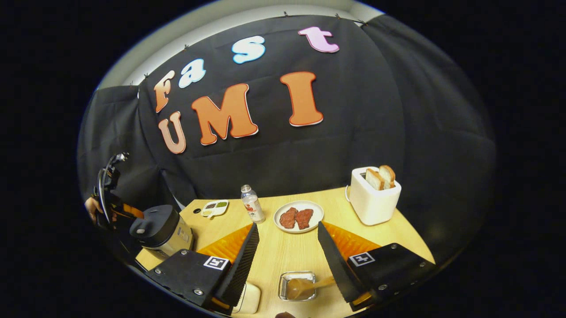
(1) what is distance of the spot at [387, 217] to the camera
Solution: 359 millimeters
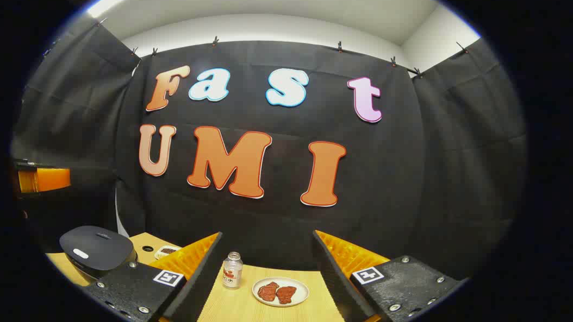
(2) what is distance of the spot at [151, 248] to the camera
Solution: 516 millimeters
